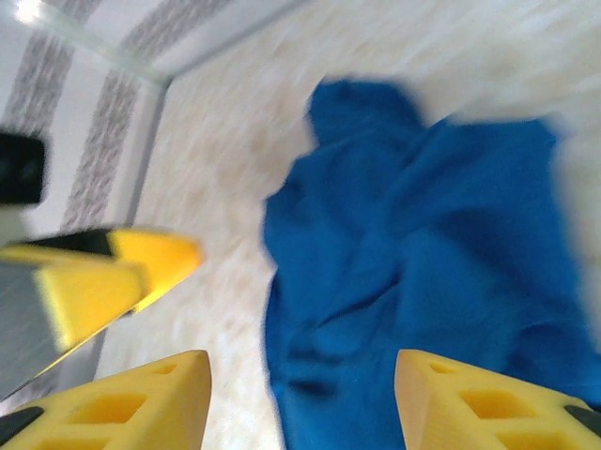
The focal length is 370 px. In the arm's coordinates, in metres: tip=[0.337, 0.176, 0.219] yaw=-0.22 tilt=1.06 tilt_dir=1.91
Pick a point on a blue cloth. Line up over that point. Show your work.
Blue cloth: at (416, 236)
Spot straight below the gripper: (522, 371)
Error right in the picture ≈ -0.034 m
Error up in the picture ≈ 0.086 m
Picture right, in the arm's axes = (cos(yaw), sin(yaw)) = (cos(-0.22), sin(-0.22)) = (0.976, -0.218)
Picture up, in the arm's axes = (-sin(yaw), cos(yaw)) = (0.218, 0.976)
Move = error right × picture right + error up × picture up = -0.034 × (0.976, -0.218) + 0.086 × (0.218, 0.976) = (-0.014, 0.091) m
Goal = tip + move = (0.337, 0.176) + (-0.014, 0.091) = (0.323, 0.267) m
Distance to move = √((-0.014)² + 0.091²) = 0.092 m
Lined up to begin with (within 0.02 m)? 0.092 ≥ 0.02, so no
